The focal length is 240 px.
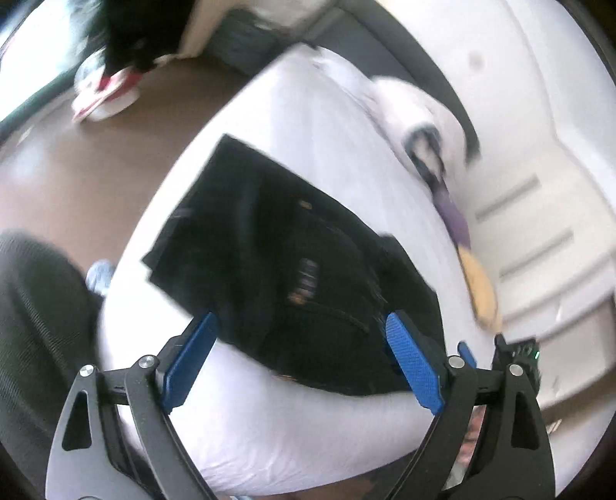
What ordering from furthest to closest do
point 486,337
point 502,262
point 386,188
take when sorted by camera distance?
point 502,262, point 486,337, point 386,188

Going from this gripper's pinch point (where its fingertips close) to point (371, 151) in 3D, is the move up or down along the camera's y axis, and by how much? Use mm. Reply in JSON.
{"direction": "up", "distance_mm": 436}

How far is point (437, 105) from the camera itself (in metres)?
1.17

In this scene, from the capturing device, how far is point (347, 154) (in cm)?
66.4

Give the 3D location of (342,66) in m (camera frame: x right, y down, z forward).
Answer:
(0.273, -1.282, 1.259)

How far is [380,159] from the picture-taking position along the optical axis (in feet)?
3.01

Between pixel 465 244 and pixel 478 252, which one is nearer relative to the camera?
pixel 465 244

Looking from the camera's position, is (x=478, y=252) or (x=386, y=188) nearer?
(x=386, y=188)

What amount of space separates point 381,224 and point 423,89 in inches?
73.06

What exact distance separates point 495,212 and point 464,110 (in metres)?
1.30

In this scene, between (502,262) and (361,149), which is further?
(502,262)

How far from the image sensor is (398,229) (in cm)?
67.6

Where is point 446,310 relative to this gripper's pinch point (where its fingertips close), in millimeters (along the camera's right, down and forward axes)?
(499, 165, 581)

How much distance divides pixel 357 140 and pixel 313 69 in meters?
0.62

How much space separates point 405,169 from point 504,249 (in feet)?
6.11

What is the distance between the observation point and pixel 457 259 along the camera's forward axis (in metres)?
1.16

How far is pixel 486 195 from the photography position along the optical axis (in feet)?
7.50

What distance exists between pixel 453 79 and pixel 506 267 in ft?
6.43

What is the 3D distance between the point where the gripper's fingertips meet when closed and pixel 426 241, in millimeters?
874

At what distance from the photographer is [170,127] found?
932 millimetres

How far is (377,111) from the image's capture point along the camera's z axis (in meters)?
1.22

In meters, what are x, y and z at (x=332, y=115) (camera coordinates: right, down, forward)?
(0.110, -0.504, 0.766)

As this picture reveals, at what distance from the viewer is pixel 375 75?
149.6 centimetres

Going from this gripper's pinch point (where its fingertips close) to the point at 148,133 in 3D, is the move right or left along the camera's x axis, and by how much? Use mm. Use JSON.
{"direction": "left", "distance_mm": 710}

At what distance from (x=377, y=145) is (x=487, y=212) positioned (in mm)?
2284

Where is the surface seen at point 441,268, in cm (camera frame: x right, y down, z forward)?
(56.0, 5.9, 85.6)

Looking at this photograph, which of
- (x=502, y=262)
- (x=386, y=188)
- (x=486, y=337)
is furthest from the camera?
(x=502, y=262)
